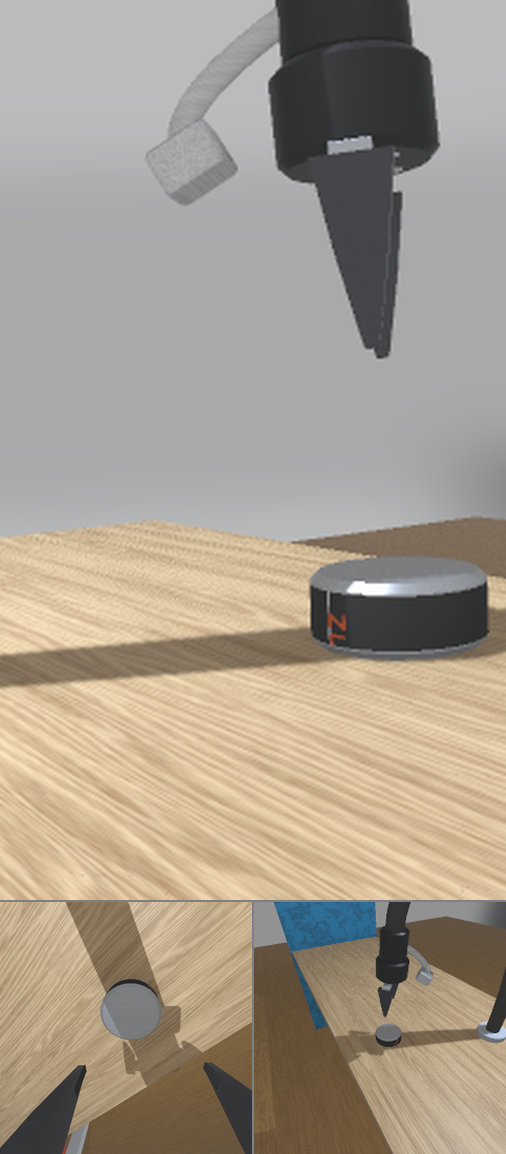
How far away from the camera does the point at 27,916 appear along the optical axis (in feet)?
0.626

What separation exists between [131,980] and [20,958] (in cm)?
15.2

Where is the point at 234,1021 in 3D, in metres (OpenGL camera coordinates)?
(0.178, 0.012, -0.238)

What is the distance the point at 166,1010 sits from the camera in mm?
237

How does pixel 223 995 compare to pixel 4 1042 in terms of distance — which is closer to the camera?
pixel 223 995

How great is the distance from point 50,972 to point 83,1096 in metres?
0.269

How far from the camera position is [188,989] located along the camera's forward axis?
8.60 inches

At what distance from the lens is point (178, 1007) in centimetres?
23.3

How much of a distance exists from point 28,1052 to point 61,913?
23.8 centimetres

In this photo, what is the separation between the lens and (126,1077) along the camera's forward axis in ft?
1.031

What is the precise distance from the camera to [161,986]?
0.719 ft

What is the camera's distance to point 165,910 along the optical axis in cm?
17.6

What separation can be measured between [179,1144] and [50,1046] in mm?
2320

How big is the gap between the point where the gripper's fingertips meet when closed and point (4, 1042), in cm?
29.0

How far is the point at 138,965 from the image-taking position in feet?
0.681

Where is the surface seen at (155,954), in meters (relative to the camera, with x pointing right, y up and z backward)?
(0.040, 0.098, -0.199)

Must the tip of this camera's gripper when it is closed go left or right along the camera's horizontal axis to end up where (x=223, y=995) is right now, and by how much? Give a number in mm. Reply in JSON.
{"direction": "right", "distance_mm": 132}

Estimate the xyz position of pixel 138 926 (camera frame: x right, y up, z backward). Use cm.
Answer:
(1.7, 12.5, -18.6)

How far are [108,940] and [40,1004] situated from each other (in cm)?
14.3

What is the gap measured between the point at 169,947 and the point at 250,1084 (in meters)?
1.691

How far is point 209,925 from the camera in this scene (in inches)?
7.06
